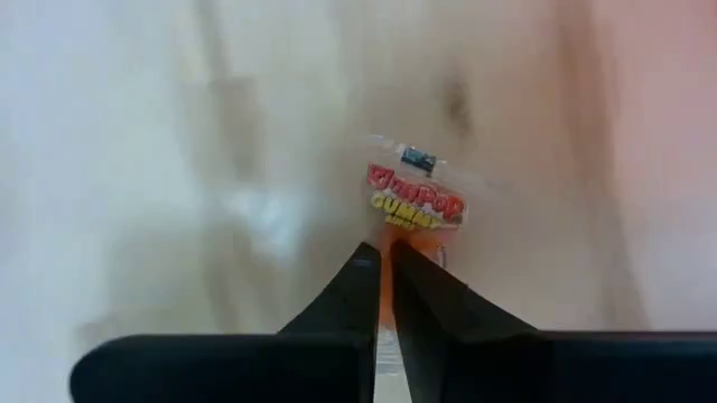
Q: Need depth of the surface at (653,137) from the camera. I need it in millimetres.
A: 117 mm from the camera.
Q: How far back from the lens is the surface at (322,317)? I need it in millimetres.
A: 63 mm or so.
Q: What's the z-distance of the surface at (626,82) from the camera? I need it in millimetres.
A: Around 116 mm.
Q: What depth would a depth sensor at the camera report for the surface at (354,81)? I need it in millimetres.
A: Roughly 112 mm.
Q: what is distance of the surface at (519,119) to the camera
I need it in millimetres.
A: Roughly 115 mm from the viewpoint.
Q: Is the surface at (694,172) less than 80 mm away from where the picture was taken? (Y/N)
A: N
